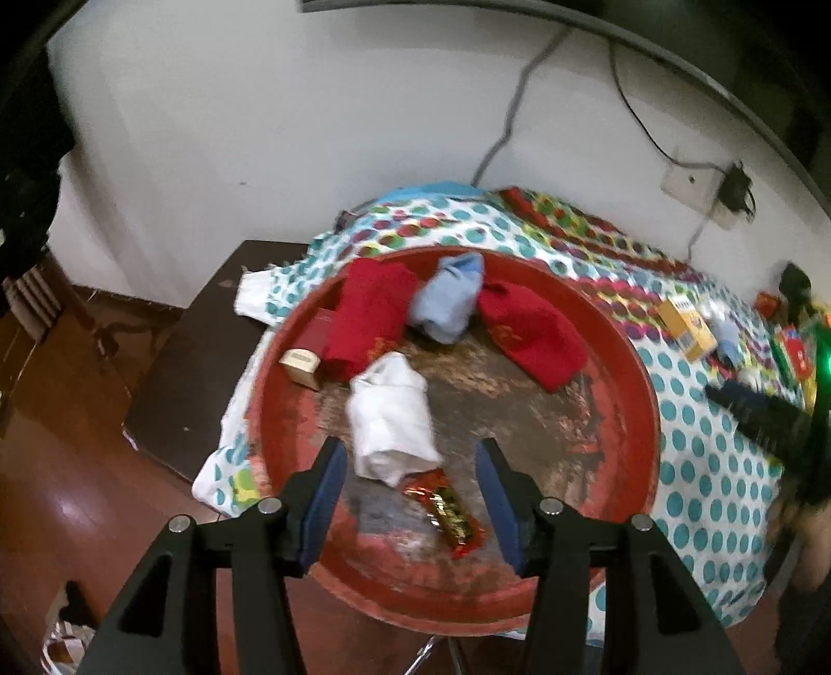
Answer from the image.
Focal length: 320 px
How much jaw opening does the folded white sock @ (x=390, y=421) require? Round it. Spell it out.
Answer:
Five centimetres
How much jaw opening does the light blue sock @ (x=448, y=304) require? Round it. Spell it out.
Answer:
Five centimetres
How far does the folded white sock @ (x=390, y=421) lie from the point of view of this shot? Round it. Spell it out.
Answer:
Eighteen centimetres
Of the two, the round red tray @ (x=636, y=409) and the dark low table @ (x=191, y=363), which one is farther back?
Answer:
The dark low table
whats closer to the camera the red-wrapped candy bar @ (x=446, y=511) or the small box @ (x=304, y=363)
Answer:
The red-wrapped candy bar
